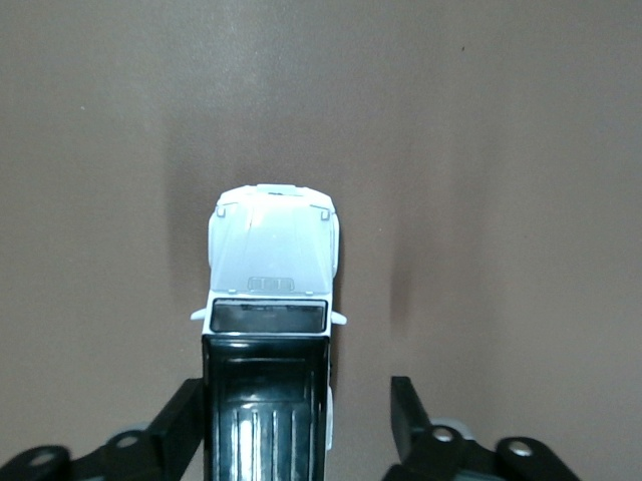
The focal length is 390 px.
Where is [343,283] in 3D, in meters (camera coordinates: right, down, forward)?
(0.009, 0.018, 0.180)

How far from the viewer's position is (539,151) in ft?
0.581

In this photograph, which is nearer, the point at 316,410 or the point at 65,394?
the point at 316,410

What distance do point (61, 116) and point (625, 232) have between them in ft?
0.859

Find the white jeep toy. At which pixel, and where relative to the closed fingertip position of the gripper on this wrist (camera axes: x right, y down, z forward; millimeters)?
(268, 291), offset (-10, -45, -19)

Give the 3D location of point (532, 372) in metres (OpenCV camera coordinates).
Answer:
(0.102, 0.063, 0.190)

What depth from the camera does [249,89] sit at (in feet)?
0.552

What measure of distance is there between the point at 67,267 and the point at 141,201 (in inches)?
1.78

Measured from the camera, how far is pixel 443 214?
0.586 feet

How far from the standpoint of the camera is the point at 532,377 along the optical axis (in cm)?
19.0

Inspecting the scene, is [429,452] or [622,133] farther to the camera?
[622,133]

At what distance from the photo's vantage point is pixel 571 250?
18.3 cm

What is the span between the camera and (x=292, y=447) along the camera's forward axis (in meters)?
0.133

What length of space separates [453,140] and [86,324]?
0.187 metres

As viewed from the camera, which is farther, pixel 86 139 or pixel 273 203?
pixel 86 139

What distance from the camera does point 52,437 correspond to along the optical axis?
0.182 m

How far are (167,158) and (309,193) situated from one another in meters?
0.065

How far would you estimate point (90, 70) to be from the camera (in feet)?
0.539
